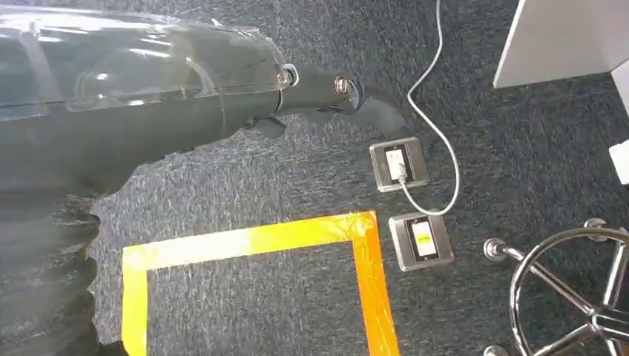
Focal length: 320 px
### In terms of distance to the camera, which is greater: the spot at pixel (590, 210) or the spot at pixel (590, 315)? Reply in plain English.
My answer is the spot at pixel (590, 210).

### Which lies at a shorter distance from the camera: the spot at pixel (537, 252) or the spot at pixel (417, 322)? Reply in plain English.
The spot at pixel (537, 252), I think.

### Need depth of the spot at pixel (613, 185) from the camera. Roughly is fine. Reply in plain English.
The spot at pixel (613, 185) sits about 0.66 m away.

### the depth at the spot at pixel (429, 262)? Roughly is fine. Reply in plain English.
Around 0.67 m.

